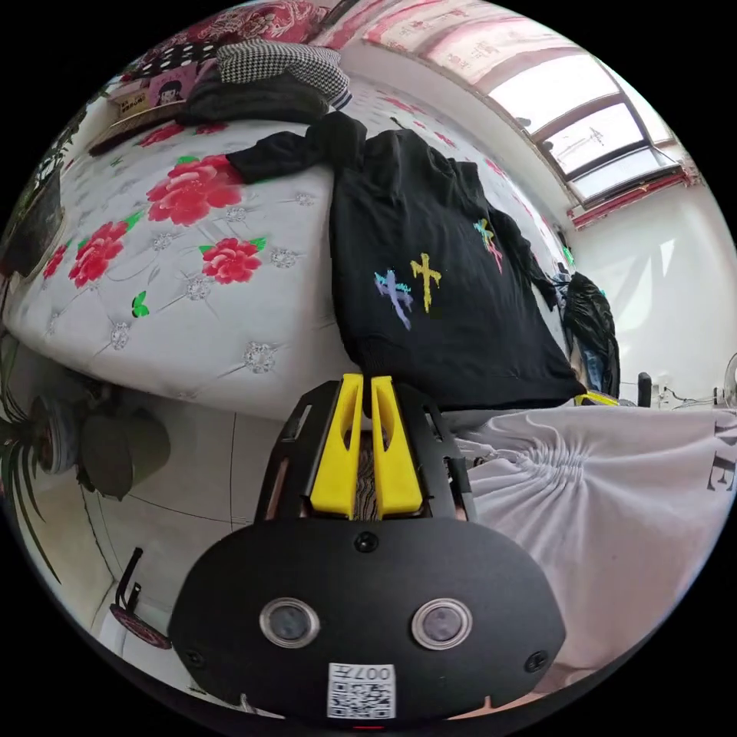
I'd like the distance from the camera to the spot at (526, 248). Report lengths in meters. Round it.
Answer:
0.55m
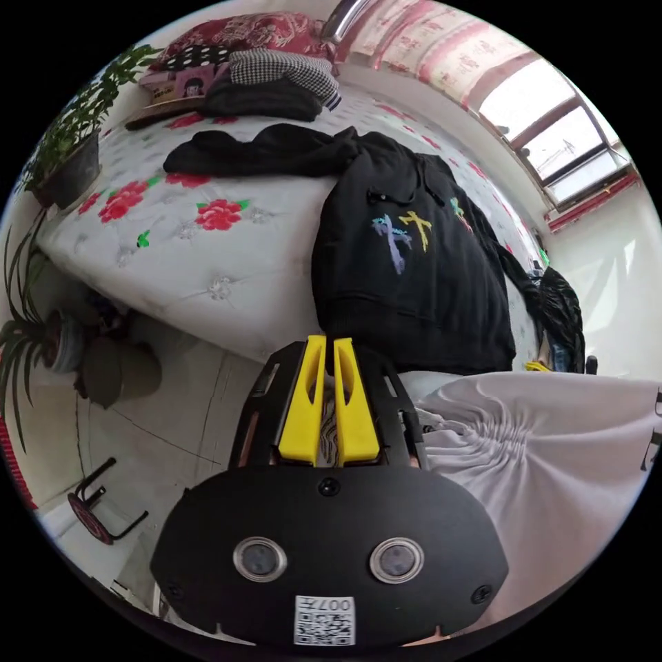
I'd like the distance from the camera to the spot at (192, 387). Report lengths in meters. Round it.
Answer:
0.86m
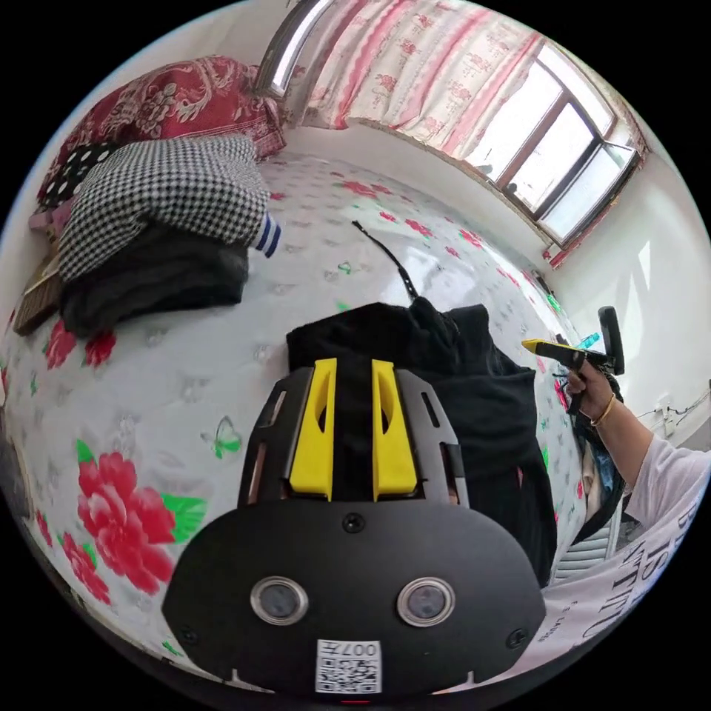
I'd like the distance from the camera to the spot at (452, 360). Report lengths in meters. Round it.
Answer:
0.38m
